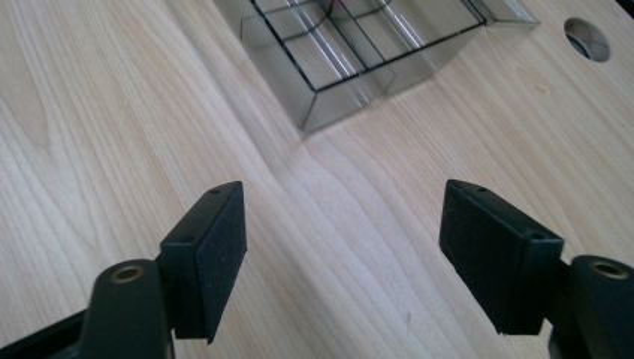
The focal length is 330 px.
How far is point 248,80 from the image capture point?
18.6 cm

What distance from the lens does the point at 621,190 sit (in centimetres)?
23.3

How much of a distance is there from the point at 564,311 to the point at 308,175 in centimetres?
12.6

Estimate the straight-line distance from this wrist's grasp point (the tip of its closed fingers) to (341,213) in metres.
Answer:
0.060

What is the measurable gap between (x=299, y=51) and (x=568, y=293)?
18.2 centimetres

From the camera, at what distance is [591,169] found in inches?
9.18

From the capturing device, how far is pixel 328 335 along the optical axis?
0.149m

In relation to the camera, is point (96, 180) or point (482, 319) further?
point (482, 319)

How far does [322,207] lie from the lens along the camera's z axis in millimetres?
169

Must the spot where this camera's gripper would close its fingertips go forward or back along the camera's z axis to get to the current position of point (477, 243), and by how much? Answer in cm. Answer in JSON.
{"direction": "back", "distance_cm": 3.3}

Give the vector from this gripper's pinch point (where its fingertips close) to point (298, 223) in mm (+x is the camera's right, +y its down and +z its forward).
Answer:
(-18, 16, 51)

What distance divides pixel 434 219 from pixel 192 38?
6.81 inches

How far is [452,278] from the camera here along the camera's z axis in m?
0.175

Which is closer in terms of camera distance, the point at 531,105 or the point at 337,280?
the point at 337,280

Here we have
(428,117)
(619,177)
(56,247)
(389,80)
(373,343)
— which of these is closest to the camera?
(56,247)

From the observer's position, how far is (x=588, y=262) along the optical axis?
0.206 ft

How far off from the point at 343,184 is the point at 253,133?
5.6 cm

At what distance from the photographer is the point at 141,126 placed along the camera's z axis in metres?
0.160

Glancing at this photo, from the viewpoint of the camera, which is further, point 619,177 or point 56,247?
point 619,177

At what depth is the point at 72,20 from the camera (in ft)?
0.559

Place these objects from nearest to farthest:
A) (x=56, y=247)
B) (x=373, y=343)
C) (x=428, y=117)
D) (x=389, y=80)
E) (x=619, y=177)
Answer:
(x=56, y=247) → (x=373, y=343) → (x=389, y=80) → (x=428, y=117) → (x=619, y=177)

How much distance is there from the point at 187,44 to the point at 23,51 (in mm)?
76

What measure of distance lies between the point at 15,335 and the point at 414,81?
0.233 meters

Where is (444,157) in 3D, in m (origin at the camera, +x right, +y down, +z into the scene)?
(0.080, -0.013, 0.202)

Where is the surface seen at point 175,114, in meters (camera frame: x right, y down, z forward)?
(-0.073, -0.033, 0.167)

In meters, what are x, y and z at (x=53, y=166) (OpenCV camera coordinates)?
(-0.117, -0.005, 0.143)

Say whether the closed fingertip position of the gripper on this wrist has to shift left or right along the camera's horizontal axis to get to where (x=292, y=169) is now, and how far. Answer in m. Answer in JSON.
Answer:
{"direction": "left", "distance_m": 0.022}
